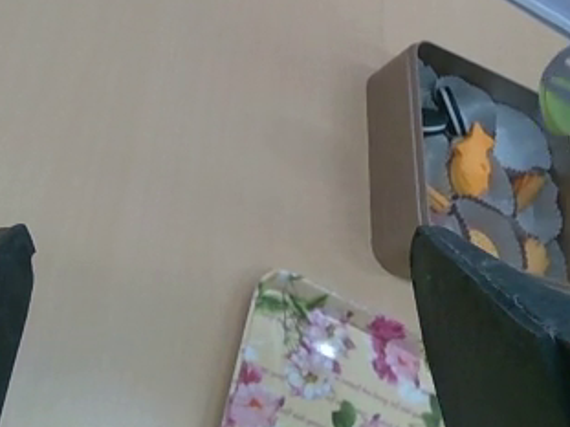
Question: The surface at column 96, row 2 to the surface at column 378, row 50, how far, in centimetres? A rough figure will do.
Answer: Roughly 26 centimetres.

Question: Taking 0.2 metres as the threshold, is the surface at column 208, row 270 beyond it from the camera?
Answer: yep

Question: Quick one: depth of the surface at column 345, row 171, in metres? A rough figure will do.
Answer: Somewhere near 0.56 metres.

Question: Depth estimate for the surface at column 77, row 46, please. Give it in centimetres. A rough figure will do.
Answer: Maybe 46 centimetres.

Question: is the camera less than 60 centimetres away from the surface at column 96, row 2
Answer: yep

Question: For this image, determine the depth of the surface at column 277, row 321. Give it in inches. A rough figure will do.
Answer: Close to 19 inches.

